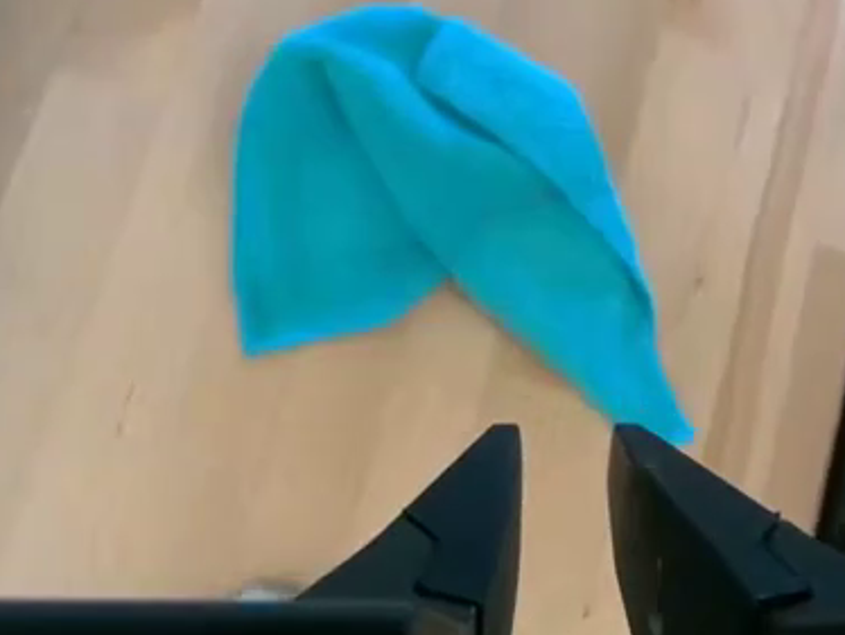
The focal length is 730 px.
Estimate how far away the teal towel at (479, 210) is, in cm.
36.3
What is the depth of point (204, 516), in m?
0.339
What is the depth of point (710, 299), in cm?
43.5
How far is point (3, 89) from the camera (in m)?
0.319
